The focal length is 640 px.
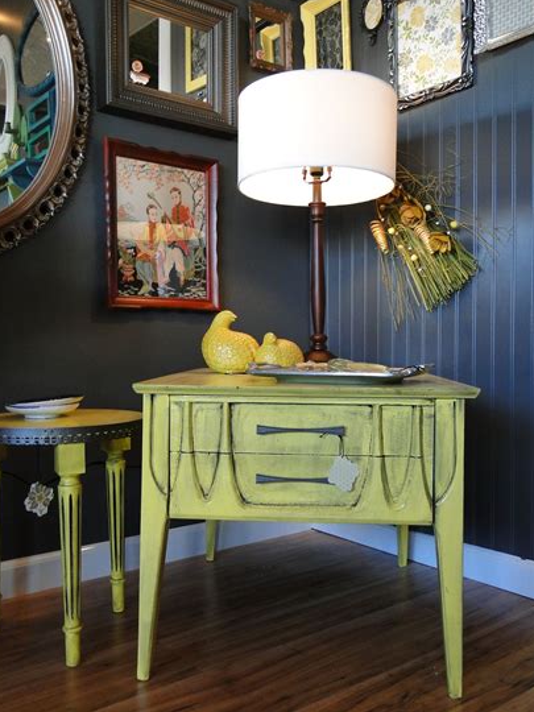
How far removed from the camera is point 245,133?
1672 mm

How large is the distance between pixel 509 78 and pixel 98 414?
5.02 ft

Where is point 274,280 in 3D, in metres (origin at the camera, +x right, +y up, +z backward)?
(0.03, 0.29, -2.48)

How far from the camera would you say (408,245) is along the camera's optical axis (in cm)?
212

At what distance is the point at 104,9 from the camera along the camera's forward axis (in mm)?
2002

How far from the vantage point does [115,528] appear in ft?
5.70

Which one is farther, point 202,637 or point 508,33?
point 508,33

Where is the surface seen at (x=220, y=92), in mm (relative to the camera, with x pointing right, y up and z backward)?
(-163, 926, -2271)

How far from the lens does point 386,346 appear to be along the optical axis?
2.29 metres

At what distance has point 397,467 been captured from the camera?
1.33 meters

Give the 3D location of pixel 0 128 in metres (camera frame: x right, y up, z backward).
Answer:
(-0.77, 0.65, -1.85)

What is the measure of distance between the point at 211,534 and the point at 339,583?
1.55 feet

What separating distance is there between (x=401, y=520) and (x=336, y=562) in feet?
3.05

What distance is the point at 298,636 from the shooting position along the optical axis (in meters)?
1.60

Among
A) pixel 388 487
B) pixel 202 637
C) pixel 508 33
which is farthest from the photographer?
pixel 508 33

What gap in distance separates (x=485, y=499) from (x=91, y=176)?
159 centimetres

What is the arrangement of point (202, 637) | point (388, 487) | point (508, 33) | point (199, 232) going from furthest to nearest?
point (199, 232) → point (508, 33) → point (202, 637) → point (388, 487)

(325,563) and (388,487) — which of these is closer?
(388,487)

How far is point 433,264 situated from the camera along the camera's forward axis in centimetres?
206

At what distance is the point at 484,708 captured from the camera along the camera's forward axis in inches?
49.6

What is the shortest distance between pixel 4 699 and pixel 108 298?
3.78 feet

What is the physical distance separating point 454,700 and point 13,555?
1.27m

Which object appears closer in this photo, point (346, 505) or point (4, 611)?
point (346, 505)
